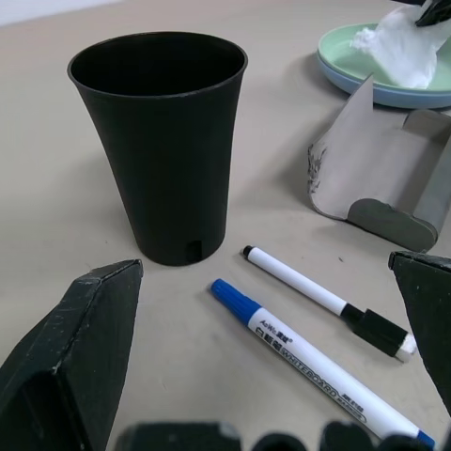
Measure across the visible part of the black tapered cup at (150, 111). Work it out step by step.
Real size ≈ 11.1 cm
Opposite edges: (135, 237), (161, 32)
Size in the image = √((161 - 135)² + (237 - 32)²) = 207 px
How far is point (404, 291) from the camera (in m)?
0.10
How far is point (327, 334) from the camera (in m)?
0.19
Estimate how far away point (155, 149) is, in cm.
15.7
